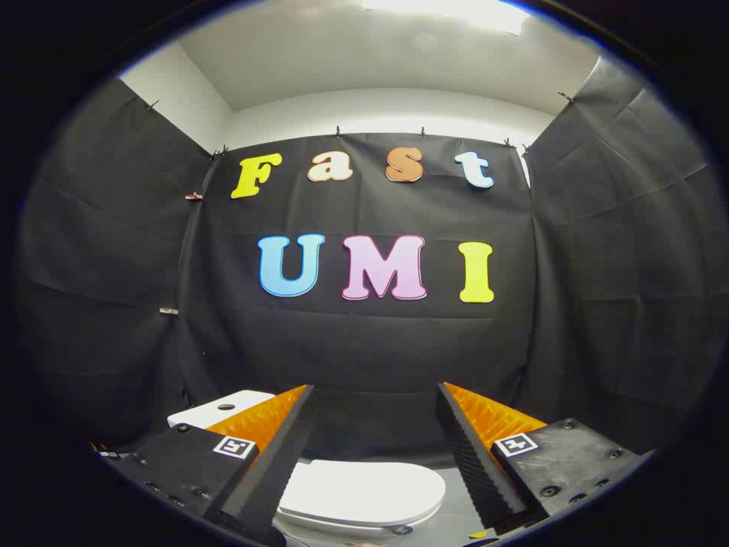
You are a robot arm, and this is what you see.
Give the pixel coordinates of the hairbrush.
I can't find the hairbrush in this picture.
Find the white tank and give the pixel.
(217,408)
